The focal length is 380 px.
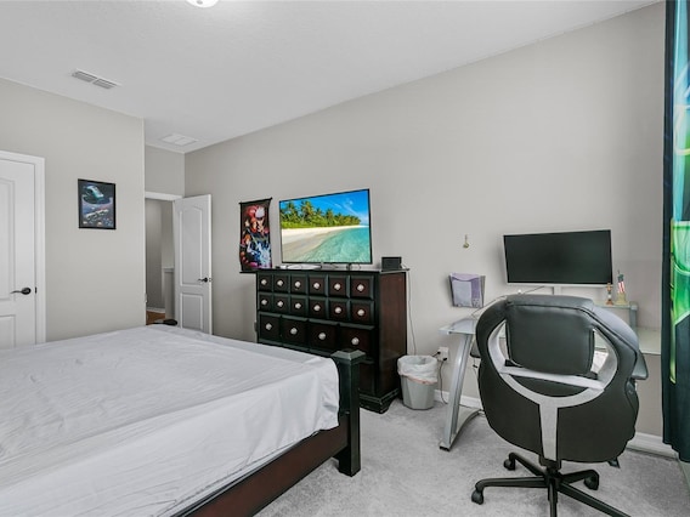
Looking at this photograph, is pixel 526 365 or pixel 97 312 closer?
pixel 526 365

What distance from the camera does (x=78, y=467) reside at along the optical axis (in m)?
1.04

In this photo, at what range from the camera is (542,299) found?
158 cm

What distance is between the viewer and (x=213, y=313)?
531cm

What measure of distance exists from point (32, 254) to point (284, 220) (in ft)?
7.75

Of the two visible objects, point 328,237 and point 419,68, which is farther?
point 328,237

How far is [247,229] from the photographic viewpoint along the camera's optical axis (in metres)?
4.85

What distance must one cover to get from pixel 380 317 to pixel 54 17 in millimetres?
3100

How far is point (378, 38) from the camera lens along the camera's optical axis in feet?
9.17

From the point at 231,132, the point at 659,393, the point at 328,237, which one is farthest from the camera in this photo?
the point at 231,132

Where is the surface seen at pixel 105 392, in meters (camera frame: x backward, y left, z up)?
(-1.63, 1.03, -0.58)

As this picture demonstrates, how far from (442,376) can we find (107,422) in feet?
8.71

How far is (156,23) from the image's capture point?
256cm

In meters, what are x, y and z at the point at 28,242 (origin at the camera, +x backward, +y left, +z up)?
(-3.43, 2.88, 0.15)

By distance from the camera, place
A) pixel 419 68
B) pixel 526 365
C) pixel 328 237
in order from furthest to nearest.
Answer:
pixel 328 237
pixel 419 68
pixel 526 365

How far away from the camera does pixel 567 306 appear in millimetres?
1526

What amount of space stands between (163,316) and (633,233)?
7273 mm

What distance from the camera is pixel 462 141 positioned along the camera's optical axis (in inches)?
127

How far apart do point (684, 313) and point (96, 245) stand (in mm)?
4691

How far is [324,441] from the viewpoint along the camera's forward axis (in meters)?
1.94

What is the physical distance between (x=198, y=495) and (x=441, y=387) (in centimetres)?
242

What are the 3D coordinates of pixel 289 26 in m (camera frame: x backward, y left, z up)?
(-2.63, 0.38, 1.60)
